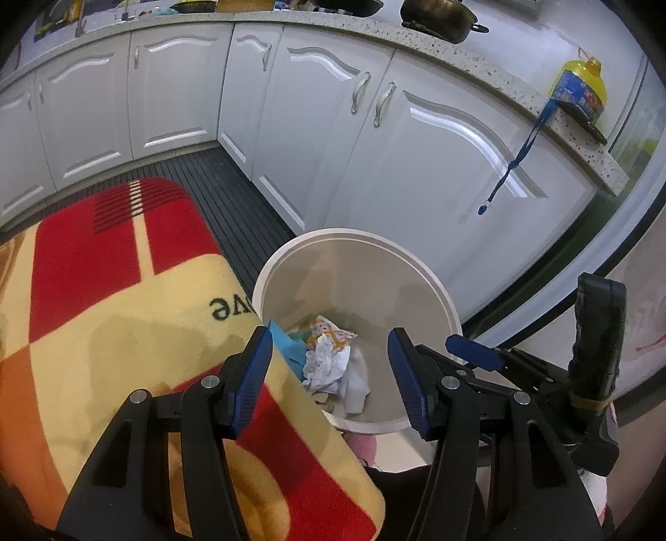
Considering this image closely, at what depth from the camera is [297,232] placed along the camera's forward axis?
33.52 inches

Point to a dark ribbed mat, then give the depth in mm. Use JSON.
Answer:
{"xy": [233, 199], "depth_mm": 969}

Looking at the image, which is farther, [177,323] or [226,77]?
[226,77]

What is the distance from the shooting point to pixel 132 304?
142mm

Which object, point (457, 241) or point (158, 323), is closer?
point (158, 323)

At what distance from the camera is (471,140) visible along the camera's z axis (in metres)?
0.343

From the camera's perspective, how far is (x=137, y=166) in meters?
0.929

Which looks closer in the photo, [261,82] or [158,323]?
[158,323]

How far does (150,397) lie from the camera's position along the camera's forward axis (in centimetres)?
6.3

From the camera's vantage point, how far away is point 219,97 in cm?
95.4

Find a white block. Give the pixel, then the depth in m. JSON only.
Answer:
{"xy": [356, 385], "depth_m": 0.398}

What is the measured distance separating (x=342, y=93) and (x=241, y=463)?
0.659 metres

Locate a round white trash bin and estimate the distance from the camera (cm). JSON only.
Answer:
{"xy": [358, 235], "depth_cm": 36.1}

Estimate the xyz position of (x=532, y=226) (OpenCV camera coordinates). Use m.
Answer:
(0.330, -0.074, 0.317)

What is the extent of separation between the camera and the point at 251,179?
3.214 ft

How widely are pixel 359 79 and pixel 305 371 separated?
597 millimetres

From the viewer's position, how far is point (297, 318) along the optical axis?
1.470 ft

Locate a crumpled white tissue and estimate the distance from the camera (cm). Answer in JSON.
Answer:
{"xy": [329, 362], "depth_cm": 40.7}

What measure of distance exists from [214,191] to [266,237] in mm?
353

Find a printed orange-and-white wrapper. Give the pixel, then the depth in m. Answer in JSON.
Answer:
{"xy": [333, 333], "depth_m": 0.440}

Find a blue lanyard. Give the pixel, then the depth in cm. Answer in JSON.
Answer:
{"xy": [512, 166], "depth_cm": 28.5}

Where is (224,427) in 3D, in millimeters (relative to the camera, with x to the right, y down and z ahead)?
(-31, 47, 62)

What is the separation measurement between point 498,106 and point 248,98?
2.890 ft
